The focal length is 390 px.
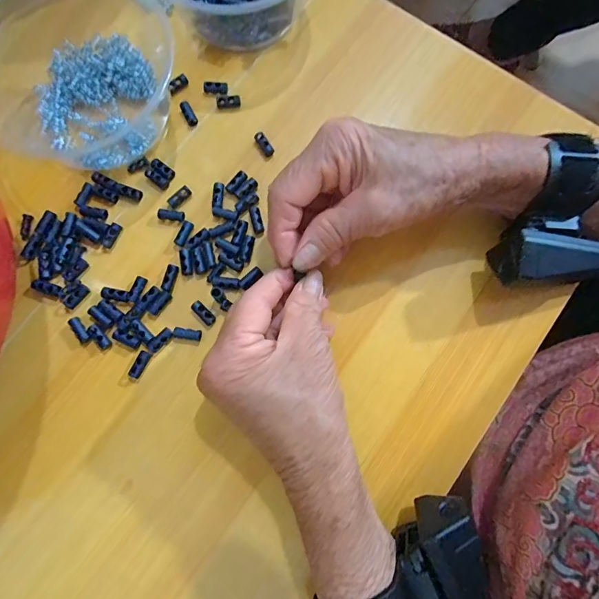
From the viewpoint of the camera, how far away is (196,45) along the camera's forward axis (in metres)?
0.316

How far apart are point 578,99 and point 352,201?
3.187ft

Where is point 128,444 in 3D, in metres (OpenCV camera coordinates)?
(-0.113, 0.096, 0.261)

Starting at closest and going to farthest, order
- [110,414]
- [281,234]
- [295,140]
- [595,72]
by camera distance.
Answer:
[281,234] < [110,414] < [295,140] < [595,72]

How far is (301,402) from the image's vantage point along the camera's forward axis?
0.654ft

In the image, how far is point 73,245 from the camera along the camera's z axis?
28.0 centimetres

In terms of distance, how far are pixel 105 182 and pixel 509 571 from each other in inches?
14.48

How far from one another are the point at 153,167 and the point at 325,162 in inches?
5.86

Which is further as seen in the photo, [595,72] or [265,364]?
[595,72]

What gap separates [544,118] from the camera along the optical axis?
322 mm

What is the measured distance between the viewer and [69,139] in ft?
0.970

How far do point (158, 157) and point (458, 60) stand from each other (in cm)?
25.4

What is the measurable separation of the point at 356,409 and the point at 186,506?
126 mm

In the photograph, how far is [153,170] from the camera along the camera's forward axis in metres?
0.293

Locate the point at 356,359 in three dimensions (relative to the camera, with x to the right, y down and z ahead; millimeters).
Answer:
(39, 41, 268)

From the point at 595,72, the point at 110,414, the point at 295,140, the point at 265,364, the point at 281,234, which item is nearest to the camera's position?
the point at 265,364

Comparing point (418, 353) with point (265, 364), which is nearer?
point (265, 364)

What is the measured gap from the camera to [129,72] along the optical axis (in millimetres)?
299

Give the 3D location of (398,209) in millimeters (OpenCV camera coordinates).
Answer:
(54, -49, 217)

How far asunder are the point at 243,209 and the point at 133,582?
25.0 centimetres

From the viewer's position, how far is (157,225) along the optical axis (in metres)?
0.289

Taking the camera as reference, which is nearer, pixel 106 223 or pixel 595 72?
pixel 106 223

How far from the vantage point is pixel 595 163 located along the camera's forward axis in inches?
9.13
